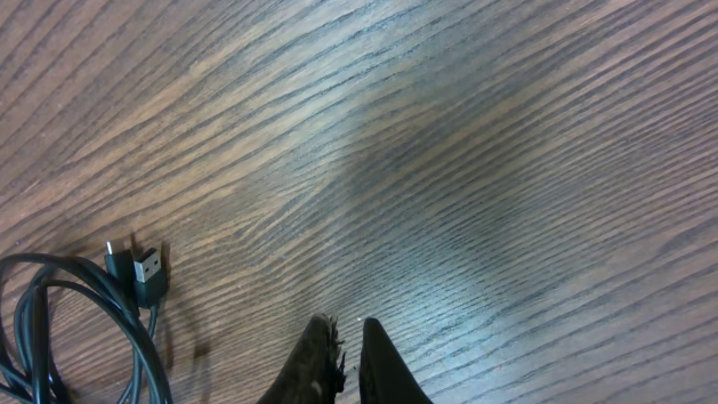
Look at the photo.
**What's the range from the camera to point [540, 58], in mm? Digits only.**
144

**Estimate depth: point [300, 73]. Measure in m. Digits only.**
0.157

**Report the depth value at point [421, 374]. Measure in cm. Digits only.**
19.3

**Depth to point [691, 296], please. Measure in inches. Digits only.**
6.5

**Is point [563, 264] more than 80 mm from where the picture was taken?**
yes

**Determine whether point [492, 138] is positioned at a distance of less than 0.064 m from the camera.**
no

